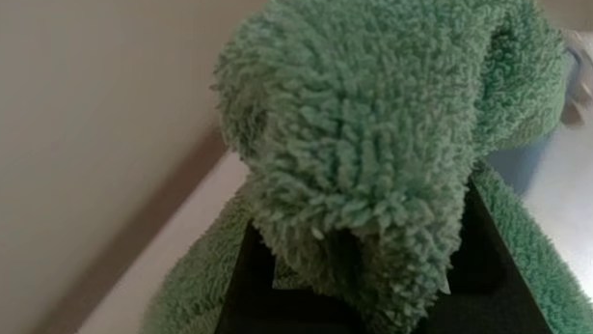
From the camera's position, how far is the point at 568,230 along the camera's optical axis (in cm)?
51.4

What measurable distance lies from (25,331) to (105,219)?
66 mm

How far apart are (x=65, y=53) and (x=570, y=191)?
1.433ft

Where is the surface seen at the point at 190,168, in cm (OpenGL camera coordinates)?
(-6.4, 0.0, -38.1)

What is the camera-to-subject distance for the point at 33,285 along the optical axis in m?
0.306

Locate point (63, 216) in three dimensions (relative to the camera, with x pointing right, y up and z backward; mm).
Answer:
(-112, -23, -303)

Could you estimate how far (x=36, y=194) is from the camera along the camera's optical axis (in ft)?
0.917

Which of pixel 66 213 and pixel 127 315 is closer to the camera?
pixel 66 213

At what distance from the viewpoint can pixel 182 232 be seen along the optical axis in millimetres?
387

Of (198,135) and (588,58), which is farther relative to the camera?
(588,58)

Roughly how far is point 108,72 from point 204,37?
74mm

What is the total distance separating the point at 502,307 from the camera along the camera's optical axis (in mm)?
82

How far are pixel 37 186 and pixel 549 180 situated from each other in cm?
42.5

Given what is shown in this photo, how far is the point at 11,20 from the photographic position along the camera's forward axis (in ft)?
0.743

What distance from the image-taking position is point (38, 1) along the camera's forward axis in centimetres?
23.3

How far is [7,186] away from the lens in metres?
0.261
